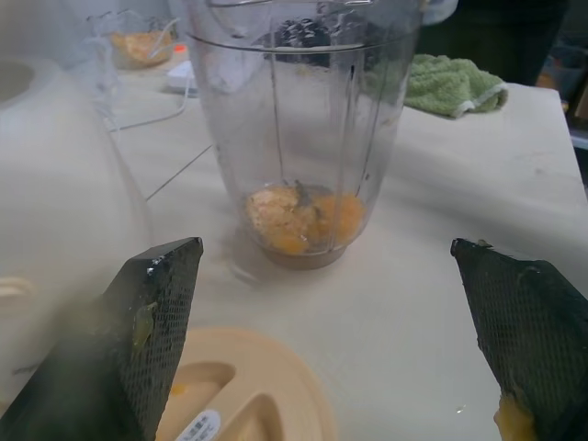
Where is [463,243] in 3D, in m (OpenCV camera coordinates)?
(0.045, 0.006, 0.094)

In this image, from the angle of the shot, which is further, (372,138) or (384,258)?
(384,258)

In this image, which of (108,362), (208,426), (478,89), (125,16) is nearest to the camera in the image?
(108,362)

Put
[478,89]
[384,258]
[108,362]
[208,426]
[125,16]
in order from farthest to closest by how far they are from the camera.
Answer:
[125,16] > [478,89] > [384,258] > [208,426] > [108,362]

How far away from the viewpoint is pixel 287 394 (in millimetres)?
176

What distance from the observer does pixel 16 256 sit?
15.2 centimetres

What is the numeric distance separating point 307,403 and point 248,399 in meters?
0.028

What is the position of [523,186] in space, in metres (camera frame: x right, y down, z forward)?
(0.227, -0.032, 0.352)

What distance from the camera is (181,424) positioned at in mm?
168

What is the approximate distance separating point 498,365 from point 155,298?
0.073 m

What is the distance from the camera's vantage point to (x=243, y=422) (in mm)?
167

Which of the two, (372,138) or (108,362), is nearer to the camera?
(108,362)

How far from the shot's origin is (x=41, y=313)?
0.169m

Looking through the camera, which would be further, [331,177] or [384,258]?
[384,258]

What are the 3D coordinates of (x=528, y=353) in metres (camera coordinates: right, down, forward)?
(0.045, 0.025, 0.067)

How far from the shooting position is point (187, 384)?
0.612ft

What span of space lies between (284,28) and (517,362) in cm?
13.6

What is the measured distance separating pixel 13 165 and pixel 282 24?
12.0 cm

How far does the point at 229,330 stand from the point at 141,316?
0.500 feet

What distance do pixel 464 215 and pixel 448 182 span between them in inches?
2.03

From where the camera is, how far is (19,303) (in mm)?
162

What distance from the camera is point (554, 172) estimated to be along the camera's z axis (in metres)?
0.372

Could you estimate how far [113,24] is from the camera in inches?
25.30
